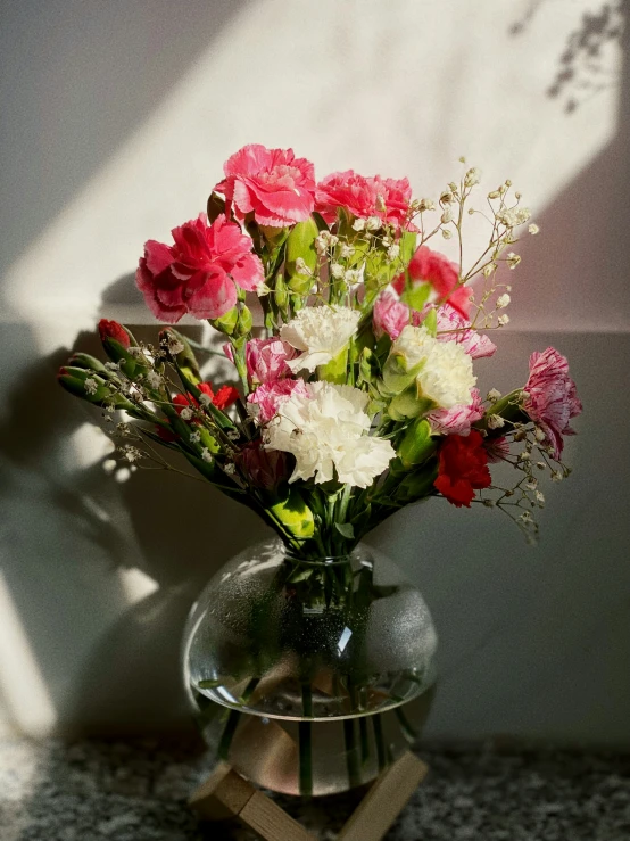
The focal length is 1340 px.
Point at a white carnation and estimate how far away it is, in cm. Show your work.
Location: (329, 436)
Opposite edges: (280, 410), (387, 466)
Size in the image = sqrt((387 - 280)**2 + (466 - 410)**2) = 121 px
Actual size ~ 5.6 cm
Depth = focal length * actual size / size in the image = 1340 * 5.6 / 121 = 62.0 cm
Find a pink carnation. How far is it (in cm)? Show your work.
Location: (198, 270)
Opposite edges: (142, 293), (250, 248)
Size in the image = sqrt((250 - 142)**2 + (293 - 248)**2) = 117 px
Actual size ~ 5.7 cm
Depth = focal length * actual size / size in the image = 1340 * 5.7 / 117 = 65.3 cm
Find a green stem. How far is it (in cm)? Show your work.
Location: (306, 742)
Opposite edges: (306, 683), (306, 796)
Size in the image = 796 - 683 = 113 px
Actual size ~ 5.9 cm
Depth = focal length * actual size / size in the image = 1340 * 5.9 / 113 = 70.0 cm
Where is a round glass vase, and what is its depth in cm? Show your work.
Location: (311, 666)
Opposite edges: (185, 639), (431, 693)
Size in the image = sqrt((431 - 185)**2 + (693 - 639)**2) = 252 px
Actual size ~ 13.3 cm
Depth = focal length * actual size / size in the image = 1340 * 13.3 / 252 = 70.7 cm
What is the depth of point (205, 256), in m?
0.657
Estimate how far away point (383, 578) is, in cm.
73.0
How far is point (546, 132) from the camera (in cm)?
78.0
